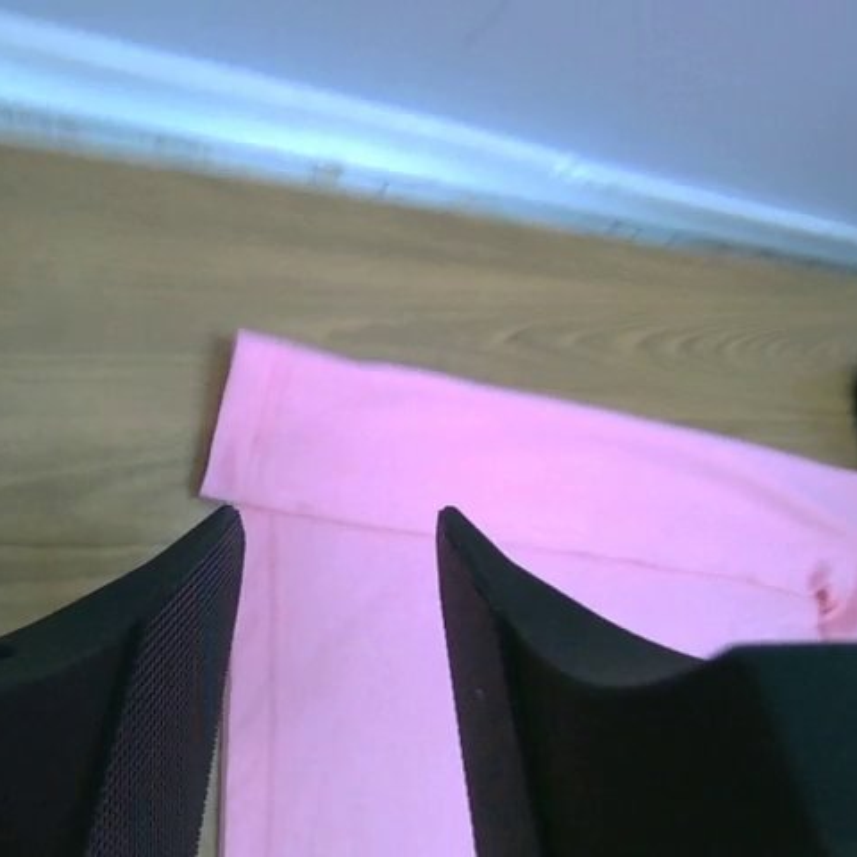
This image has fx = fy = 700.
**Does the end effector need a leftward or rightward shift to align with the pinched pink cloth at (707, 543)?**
right

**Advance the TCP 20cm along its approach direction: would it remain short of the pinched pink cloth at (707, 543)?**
Nope

